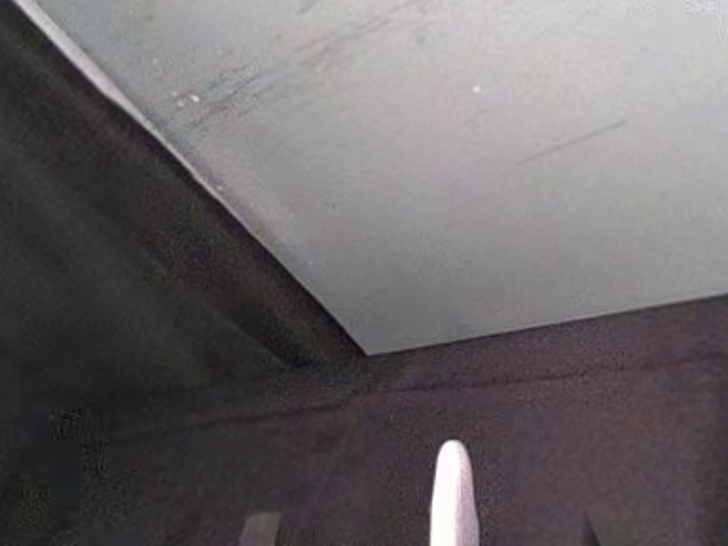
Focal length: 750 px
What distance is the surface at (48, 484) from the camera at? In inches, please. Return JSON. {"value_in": 32.0}
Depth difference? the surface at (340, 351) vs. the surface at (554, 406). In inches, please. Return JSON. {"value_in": 27.7}
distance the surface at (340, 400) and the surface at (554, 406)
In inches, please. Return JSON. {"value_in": 7.3}
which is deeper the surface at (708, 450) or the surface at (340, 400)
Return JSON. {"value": "surface at (340, 400)"}
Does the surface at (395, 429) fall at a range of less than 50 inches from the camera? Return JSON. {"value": true}
